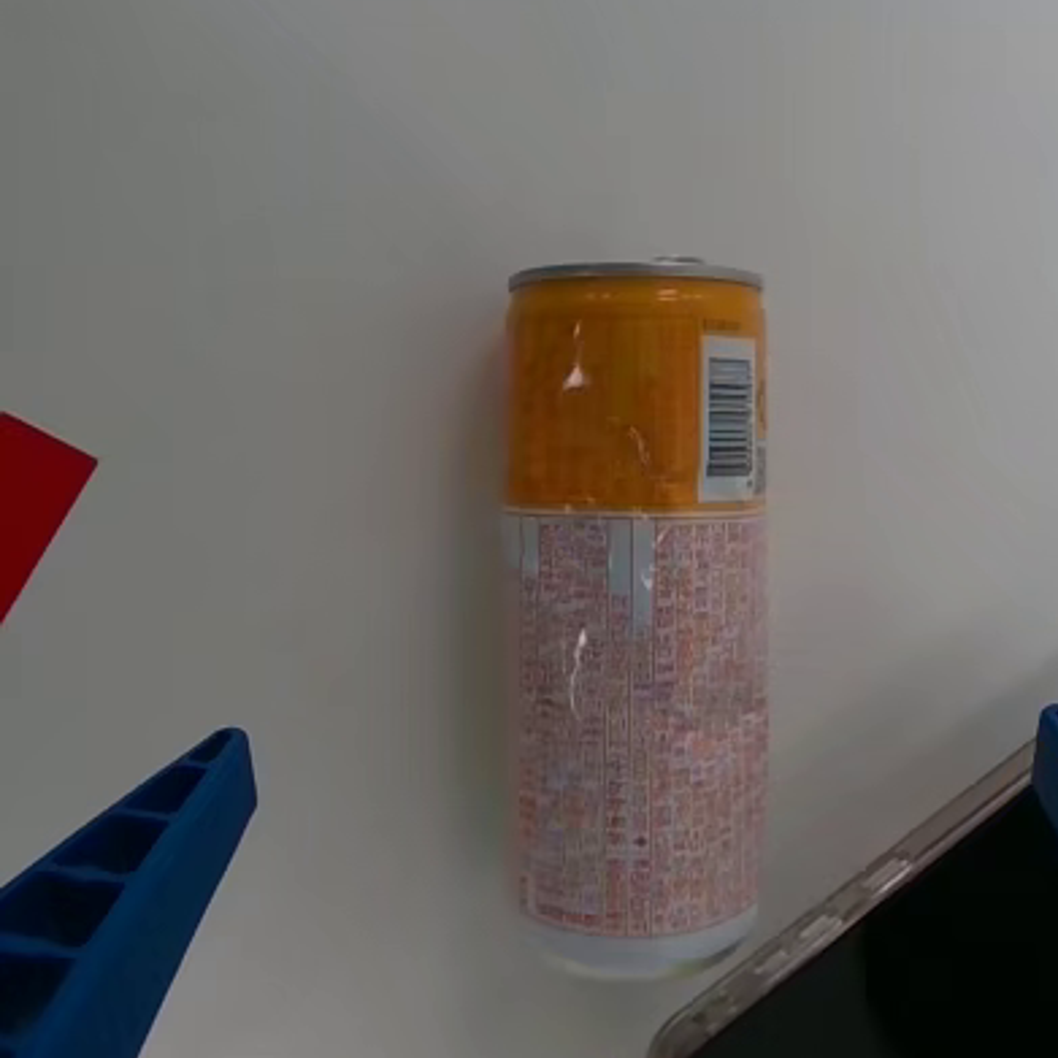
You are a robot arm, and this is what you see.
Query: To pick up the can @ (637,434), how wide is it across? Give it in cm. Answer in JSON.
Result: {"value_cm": 4.9}
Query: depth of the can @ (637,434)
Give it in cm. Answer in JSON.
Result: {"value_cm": 19.4}
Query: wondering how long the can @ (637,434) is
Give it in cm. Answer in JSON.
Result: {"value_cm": 13.0}
